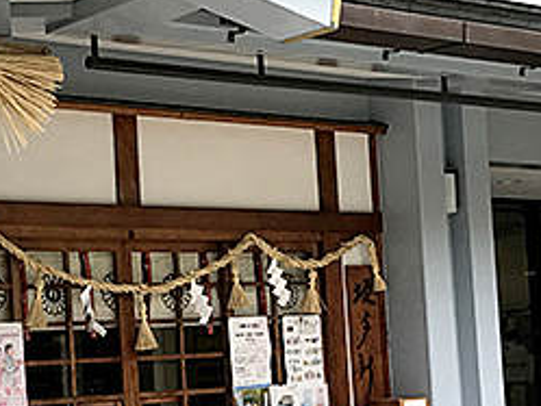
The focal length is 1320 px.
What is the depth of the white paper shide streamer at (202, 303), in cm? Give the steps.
Endpoints: (190, 284), (209, 322)
True size ≈ 22.6 cm
Size in the image = √((209 − 190)² + (322 − 284)²) = 42 px
Distance = focal length × true size ÷ size in the image = 1320 × 22.6 ÷ 42 = 710.3 cm
